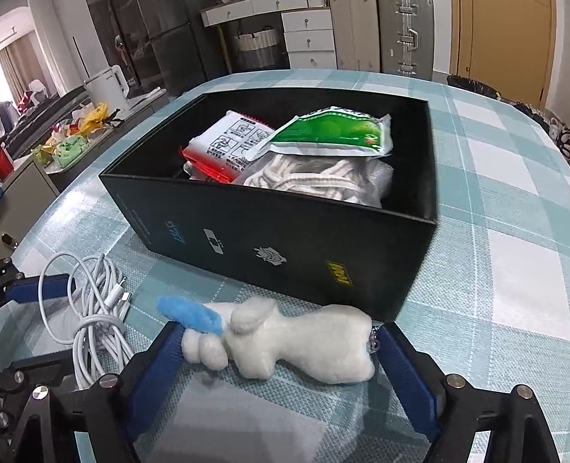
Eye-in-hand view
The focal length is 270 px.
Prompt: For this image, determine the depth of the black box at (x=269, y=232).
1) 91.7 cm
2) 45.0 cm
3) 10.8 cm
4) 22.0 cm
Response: 3) 10.8 cm

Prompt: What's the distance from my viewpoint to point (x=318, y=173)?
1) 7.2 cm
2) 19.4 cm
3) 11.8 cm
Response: 3) 11.8 cm

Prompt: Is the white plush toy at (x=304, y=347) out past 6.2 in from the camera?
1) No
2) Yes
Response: 1) No

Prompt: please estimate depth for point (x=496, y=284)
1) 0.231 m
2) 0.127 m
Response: 2) 0.127 m

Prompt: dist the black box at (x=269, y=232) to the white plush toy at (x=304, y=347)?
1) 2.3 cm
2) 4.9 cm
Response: 2) 4.9 cm

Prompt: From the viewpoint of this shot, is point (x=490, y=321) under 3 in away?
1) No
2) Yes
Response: 1) No

